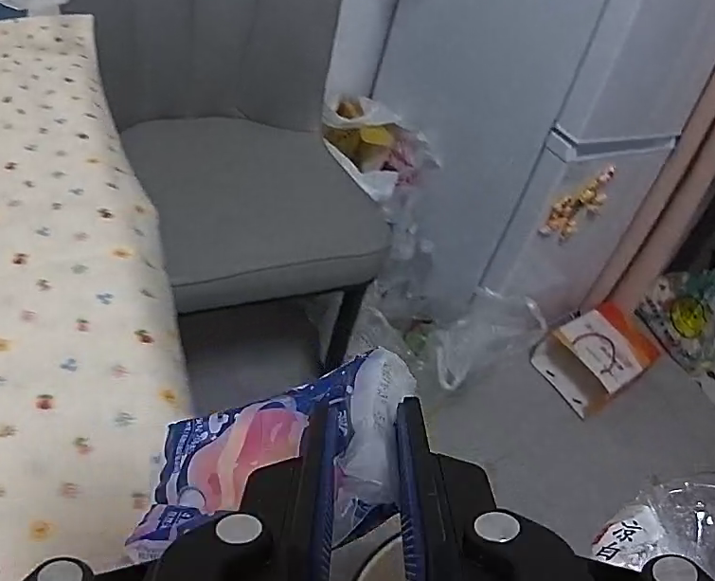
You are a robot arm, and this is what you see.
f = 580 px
* **measured depth of point <144, 373> (m):** 0.23
* **measured depth of point <473, 472> (m):** 0.10
* **measured depth of point <695, 124> (m):** 1.08
* **measured depth of point <685, 388> (m):** 1.42
* **measured depth of point <476, 63> (m):** 1.02
* **measured depth of point <153, 437> (m):** 0.21
* **point <144, 373>–point <153, 437> distance (m):** 0.03
* **point <447, 13> distance from viewpoint (m):** 1.04
